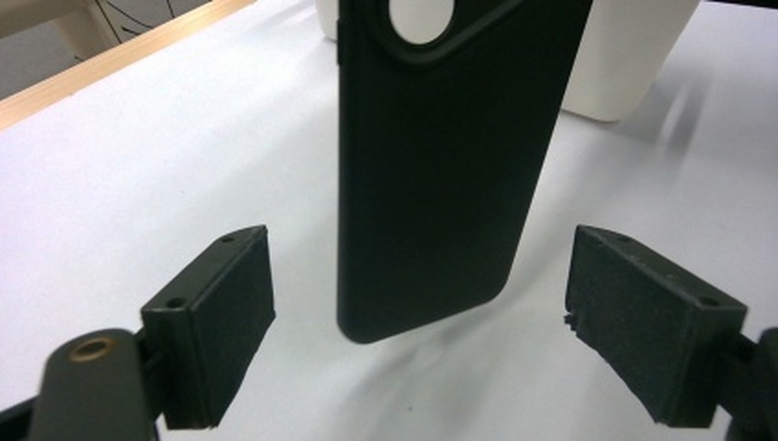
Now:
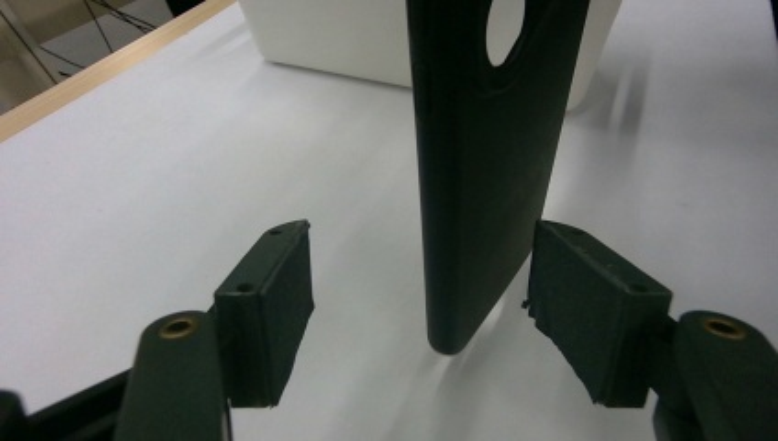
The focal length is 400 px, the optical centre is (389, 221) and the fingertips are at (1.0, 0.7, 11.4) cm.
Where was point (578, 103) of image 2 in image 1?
[630, 113]
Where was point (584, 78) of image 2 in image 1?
[639, 88]
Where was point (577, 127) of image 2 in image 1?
[624, 138]
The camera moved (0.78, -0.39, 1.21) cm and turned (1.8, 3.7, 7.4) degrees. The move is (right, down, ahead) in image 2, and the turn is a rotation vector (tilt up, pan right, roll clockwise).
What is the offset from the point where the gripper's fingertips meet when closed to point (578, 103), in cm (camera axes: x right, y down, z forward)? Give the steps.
In image 1: (630, 113)
Lens distortion: small
Without the rotation = (630, 113) rotated by (-1.8, -3.7, -7.4) degrees = (580, 103)
Disparity in x = 580 - 578 = 2 px, too small to triangulate
Depth ~ 25.7 cm
Right of the camera ~ 12.3 cm
Down from the camera ~ -7.6 cm
From the fingertips = (right, down, depth) - fingertips = (12.3, -7.6, 25.7) - (1.0, 0.7, 11.4) = (11.3, -8.3, 14.3) cm
Between the fingers? no
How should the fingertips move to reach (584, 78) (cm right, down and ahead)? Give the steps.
In image 1: (639, 88)
Lens distortion: small
Without the rotation = (639, 88) rotated by (-1.8, -3.7, -7.4) degrees = (585, 78)
Disparity in x = 585 - 584 = 1 px, too small to triangulate
Depth ~ 24.2 cm
Right of the camera = (x - centre x) * depth / focal length = (584 - 389) * 24.2 / 400 = 11.8 cm
Down from the camera = (y - centre y) * depth / focal length = (78 - 221) * 24.2 / 400 = -8.7 cm
From the fingertips = (right, down, depth) - fingertips = (11.8, -8.7, 24.2) - (1.0, 0.7, 11.4) = (10.8, -9.4, 12.8) cm
Between the fingers? no
